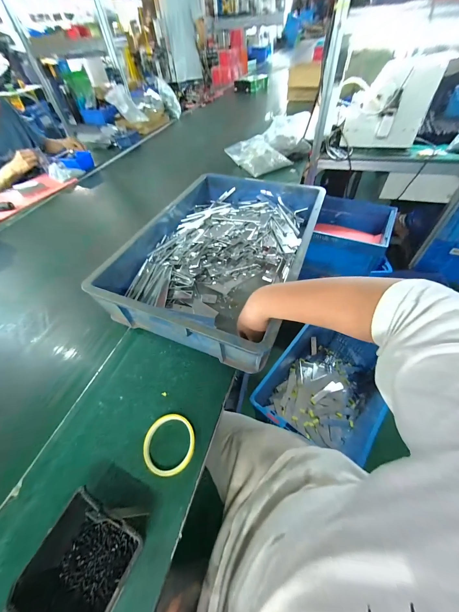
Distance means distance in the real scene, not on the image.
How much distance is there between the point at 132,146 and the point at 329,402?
1.866 m

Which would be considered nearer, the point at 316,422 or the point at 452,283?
the point at 316,422

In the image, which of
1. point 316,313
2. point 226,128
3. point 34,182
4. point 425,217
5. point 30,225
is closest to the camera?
point 316,313

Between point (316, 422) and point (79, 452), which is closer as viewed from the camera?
point (79, 452)

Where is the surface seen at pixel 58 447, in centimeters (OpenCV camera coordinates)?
(-31.0, 25.6, 41.4)

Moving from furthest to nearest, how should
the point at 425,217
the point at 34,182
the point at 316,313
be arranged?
1. the point at 425,217
2. the point at 34,182
3. the point at 316,313

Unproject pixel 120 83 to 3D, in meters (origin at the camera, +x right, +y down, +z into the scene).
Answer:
(-0.769, -1.573, 1.616)

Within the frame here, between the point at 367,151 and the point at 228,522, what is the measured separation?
166.5 cm

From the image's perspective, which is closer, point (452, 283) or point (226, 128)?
point (452, 283)

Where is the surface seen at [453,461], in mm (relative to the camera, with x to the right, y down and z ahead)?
(173, 120, 177)

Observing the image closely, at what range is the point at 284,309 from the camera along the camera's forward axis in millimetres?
396

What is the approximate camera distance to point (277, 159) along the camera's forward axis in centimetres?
109.0

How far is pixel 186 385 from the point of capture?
0.480 metres

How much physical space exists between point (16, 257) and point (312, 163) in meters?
1.490

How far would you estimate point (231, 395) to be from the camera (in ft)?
3.529

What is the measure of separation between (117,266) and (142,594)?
563 mm

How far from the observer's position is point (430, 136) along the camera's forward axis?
1196 millimetres

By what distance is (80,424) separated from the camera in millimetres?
436

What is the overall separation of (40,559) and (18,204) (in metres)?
1.302

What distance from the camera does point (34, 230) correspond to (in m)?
1.027

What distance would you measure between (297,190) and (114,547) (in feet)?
2.987

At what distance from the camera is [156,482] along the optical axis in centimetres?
37.7

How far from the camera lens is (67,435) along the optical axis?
424 millimetres
